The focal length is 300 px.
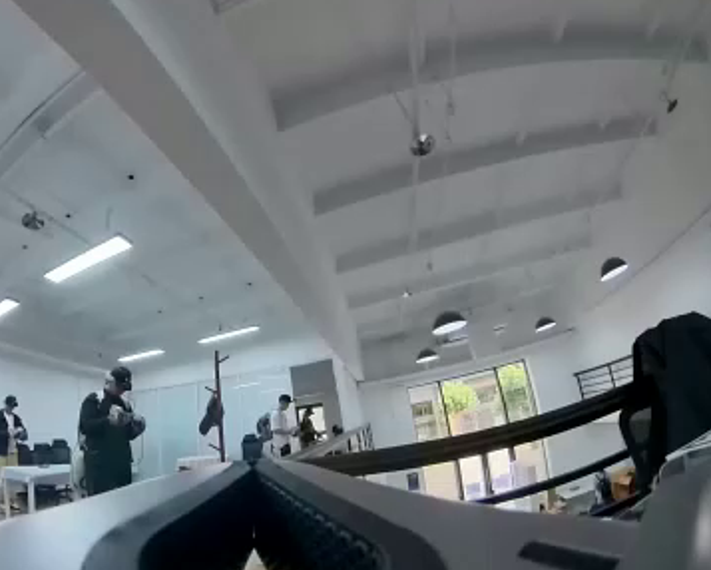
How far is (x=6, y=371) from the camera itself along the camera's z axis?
8.919 feet

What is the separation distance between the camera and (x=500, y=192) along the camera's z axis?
14.062 feet

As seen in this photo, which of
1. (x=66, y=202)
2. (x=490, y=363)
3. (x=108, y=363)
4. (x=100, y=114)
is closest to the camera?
(x=100, y=114)

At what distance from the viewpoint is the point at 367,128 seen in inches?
111.01

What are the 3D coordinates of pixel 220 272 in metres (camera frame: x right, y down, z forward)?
(-1.938, -0.222, 4.068)

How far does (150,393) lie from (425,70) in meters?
6.458

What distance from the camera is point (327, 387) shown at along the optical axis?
5.276 metres

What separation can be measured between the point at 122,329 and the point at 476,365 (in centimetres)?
759.4

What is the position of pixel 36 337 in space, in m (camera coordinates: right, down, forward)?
(-5.480, 0.821, 3.263)

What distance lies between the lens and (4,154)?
121.9 centimetres

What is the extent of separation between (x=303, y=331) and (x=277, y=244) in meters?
4.182

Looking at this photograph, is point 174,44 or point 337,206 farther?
point 337,206

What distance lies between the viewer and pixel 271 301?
5363 mm

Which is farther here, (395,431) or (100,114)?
(395,431)

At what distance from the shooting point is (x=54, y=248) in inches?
95.05

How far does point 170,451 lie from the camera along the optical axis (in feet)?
14.142

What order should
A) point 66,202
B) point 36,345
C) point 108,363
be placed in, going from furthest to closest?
point 108,363, point 36,345, point 66,202

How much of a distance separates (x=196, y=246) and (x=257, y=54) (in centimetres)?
238.7

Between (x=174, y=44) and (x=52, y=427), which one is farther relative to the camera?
(x=52, y=427)

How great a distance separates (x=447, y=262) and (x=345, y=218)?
2.491 m

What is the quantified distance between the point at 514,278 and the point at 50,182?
7.997m

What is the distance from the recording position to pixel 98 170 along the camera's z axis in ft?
6.501

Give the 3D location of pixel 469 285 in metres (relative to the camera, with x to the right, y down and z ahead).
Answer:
(2.352, -0.001, 6.473)
